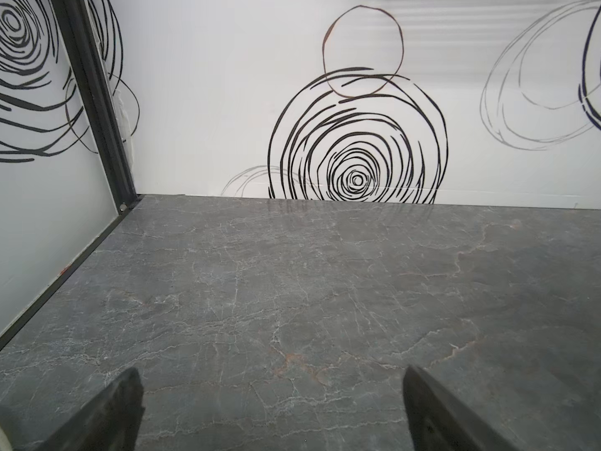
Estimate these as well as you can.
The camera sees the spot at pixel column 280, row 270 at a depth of 34.0 cm.
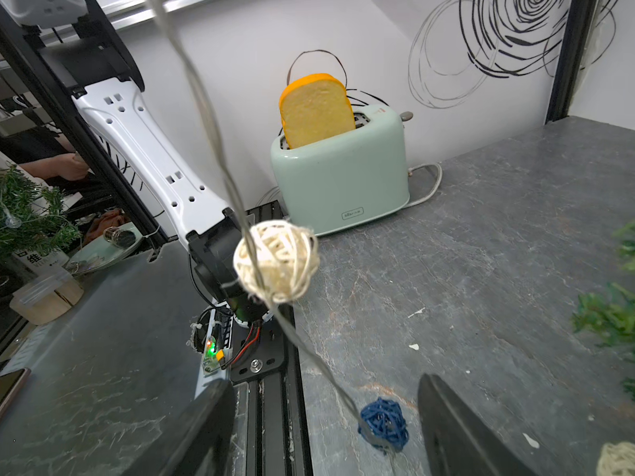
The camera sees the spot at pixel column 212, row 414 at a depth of 7.9 cm.
